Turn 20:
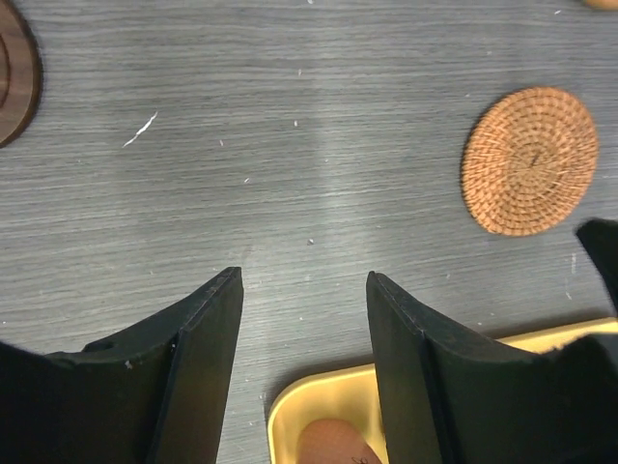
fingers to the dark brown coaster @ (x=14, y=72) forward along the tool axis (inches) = 3.4
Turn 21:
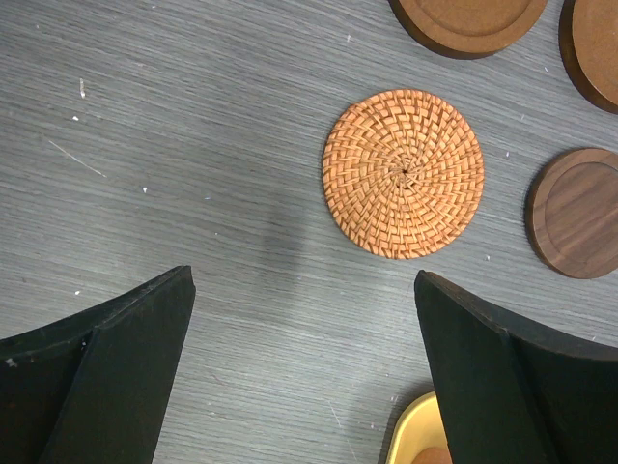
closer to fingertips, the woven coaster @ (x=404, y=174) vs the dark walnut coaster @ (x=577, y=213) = woven coaster
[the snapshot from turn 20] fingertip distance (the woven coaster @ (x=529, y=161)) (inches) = 7.4
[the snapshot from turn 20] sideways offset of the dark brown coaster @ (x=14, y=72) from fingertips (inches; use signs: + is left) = +5.4
